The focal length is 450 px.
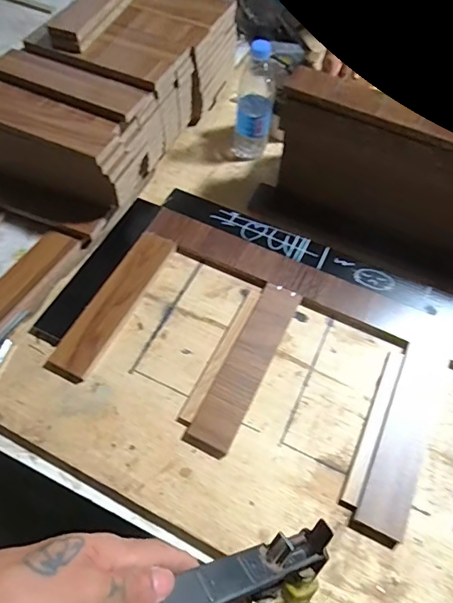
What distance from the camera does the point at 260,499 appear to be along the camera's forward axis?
571 mm

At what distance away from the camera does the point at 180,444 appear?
60.0 centimetres

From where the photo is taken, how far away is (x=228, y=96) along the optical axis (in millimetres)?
991

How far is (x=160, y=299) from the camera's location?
2.367 ft

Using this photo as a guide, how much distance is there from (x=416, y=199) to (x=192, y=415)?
491 millimetres

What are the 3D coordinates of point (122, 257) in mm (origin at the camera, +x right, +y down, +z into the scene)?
(-173, -73, 743)

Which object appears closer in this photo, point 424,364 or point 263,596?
point 263,596

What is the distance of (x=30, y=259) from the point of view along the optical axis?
2.398 feet

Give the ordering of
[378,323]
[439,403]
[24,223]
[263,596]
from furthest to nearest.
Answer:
1. [24,223]
2. [378,323]
3. [439,403]
4. [263,596]

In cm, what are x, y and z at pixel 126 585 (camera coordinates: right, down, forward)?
(-5.5, 15.6, 24.4)

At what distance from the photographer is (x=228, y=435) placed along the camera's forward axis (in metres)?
0.598

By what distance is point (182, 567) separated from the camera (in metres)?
0.293

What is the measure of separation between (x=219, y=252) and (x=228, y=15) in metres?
0.514

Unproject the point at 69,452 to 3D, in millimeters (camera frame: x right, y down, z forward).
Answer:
(-209, 202, 595)

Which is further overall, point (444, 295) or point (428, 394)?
point (444, 295)

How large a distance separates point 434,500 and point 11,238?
30.10 inches

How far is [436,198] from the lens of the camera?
2.299 feet

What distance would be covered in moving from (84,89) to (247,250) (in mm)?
364

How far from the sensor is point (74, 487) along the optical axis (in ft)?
1.934

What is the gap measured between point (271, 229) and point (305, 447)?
37.4 centimetres

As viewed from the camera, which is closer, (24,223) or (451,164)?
(451,164)

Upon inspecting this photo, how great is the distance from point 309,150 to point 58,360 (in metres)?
0.519

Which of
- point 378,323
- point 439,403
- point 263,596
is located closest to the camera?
point 263,596
